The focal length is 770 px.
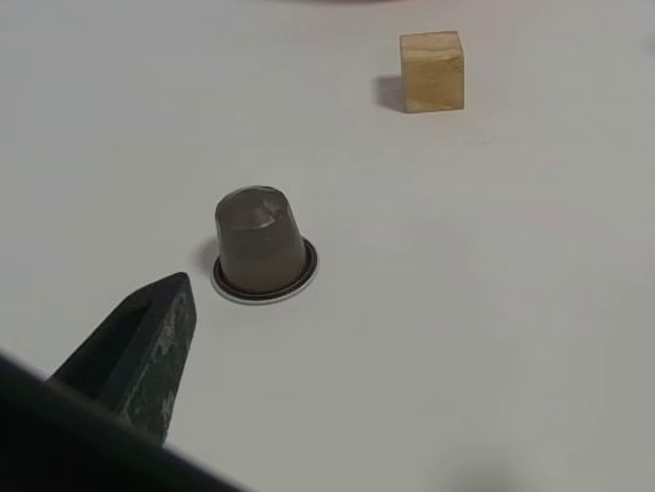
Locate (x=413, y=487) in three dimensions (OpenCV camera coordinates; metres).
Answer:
(0.022, 0.063, 0.194)

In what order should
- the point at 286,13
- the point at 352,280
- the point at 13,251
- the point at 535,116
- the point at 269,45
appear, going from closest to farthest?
the point at 352,280, the point at 13,251, the point at 535,116, the point at 269,45, the point at 286,13

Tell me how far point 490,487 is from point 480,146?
0.516 feet

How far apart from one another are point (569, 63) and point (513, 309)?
16.4cm

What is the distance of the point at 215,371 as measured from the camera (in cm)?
23.4

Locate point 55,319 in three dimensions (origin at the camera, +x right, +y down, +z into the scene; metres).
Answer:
(-0.088, 0.025, 0.261)

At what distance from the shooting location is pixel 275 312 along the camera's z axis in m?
0.250

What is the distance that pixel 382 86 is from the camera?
0.354 meters

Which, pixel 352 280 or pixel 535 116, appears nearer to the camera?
pixel 352 280

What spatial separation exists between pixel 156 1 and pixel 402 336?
11.58 inches

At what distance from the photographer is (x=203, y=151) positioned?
12.98 inches

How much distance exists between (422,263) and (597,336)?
6.4 centimetres

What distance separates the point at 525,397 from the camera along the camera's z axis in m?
0.211

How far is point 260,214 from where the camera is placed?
0.808ft

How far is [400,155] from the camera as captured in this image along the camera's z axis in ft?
1.019

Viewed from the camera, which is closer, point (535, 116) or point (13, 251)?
point (13, 251)

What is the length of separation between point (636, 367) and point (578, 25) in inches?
8.75

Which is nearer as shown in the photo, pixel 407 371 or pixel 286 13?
pixel 407 371

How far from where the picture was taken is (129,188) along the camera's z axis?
1.031ft

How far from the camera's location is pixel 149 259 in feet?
0.914

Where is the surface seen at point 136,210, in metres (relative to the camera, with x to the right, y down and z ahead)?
(-0.071, -0.013, 0.302)

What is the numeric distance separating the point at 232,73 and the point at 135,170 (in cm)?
8.1

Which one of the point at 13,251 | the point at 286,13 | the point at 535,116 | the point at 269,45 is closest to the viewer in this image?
the point at 13,251
